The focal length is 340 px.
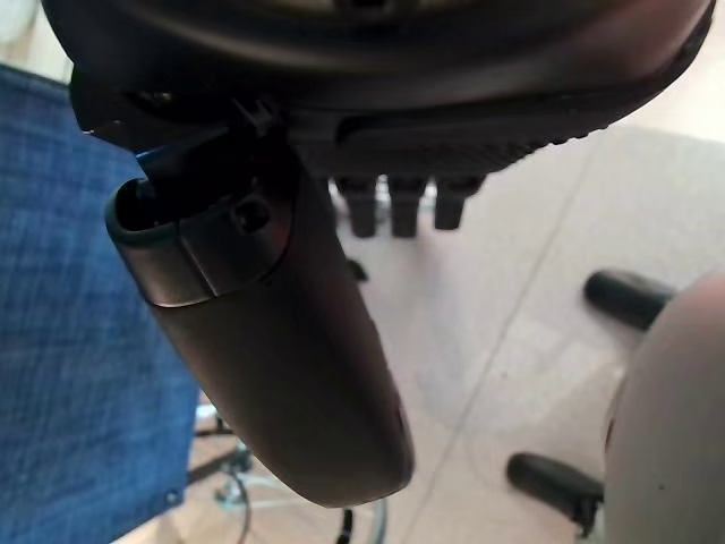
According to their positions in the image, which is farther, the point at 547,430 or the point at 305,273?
the point at 547,430

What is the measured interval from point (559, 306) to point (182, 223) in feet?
2.181

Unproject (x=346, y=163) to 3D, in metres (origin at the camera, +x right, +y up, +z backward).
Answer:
(-0.003, 0.027, -0.077)

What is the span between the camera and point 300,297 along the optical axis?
0.206ft

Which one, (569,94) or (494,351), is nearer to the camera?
(569,94)

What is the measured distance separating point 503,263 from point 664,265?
245mm

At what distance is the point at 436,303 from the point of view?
2.077 feet

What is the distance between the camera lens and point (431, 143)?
64 mm

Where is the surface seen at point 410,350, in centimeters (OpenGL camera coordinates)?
(9.8, -13.3, -67.2)

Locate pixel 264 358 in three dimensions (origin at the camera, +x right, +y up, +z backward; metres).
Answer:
(-0.018, -0.014, -0.065)

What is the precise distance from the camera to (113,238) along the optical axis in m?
0.054

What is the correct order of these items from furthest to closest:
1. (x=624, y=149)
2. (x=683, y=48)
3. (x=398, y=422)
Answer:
1. (x=624, y=149)
2. (x=398, y=422)
3. (x=683, y=48)

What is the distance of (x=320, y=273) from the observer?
66mm

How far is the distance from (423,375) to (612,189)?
457mm

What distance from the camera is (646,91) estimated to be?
0.206ft

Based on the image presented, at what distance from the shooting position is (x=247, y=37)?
4.2cm

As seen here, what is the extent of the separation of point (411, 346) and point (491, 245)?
0.242 metres

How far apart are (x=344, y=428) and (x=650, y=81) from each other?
9.3 centimetres

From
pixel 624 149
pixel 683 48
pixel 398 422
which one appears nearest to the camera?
pixel 683 48

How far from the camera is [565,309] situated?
595 mm

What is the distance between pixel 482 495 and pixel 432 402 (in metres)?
0.208

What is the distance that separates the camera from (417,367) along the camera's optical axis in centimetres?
68.0
